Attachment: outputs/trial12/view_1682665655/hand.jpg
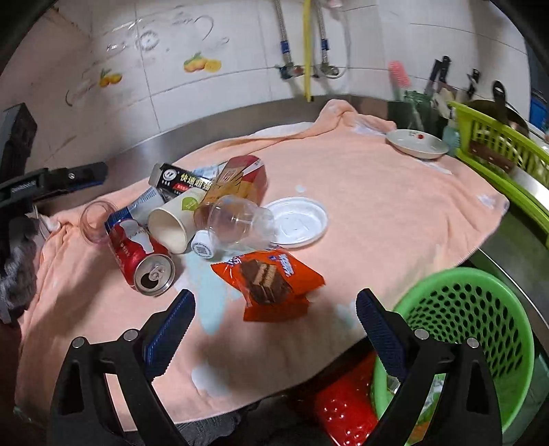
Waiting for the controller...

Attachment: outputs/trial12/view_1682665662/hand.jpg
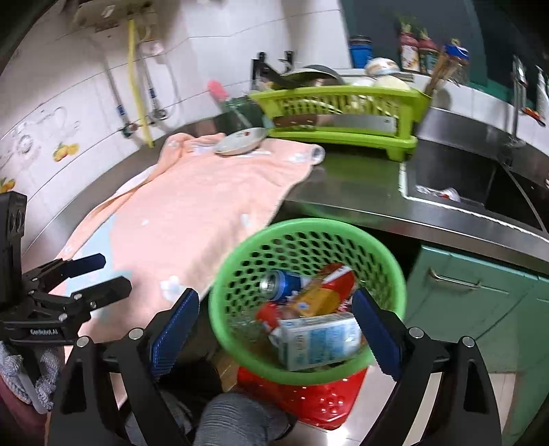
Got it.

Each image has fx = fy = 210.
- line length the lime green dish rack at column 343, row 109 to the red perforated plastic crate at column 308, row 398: 64.5 centimetres
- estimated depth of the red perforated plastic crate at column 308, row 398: 34.1 centimetres
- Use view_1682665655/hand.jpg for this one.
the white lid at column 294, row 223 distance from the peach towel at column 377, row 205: 13.2 centimetres
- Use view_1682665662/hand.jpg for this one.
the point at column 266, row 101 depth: 47.4 centimetres
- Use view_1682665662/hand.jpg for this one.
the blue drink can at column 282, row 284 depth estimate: 35.5 centimetres
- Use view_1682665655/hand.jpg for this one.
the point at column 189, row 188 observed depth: 31.5 centimetres
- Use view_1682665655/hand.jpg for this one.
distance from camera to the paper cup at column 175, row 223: 24.8 centimetres
